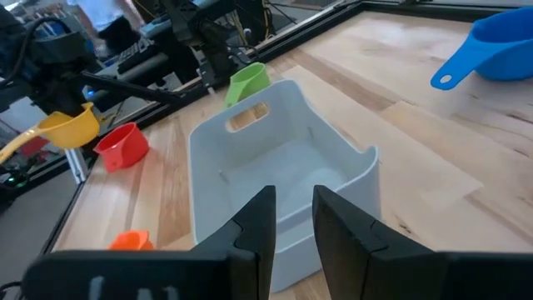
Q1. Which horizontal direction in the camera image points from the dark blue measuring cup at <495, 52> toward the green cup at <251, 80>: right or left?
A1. left

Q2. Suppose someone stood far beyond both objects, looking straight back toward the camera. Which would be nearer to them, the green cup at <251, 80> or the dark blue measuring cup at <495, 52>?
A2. the green cup

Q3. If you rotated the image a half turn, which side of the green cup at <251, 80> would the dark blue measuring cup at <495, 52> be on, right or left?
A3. left

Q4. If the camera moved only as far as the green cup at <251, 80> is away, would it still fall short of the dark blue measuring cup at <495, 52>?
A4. no

